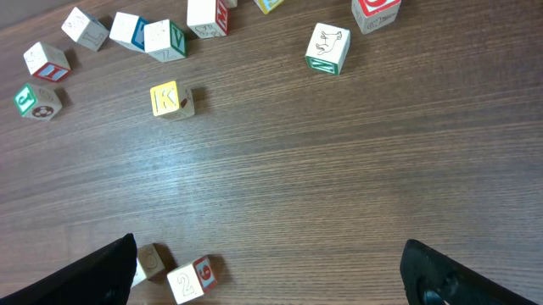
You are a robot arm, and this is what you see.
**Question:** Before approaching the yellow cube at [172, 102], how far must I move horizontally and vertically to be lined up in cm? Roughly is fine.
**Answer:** left 9 cm, up 0 cm

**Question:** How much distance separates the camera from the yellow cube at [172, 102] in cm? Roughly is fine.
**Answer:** 27 cm

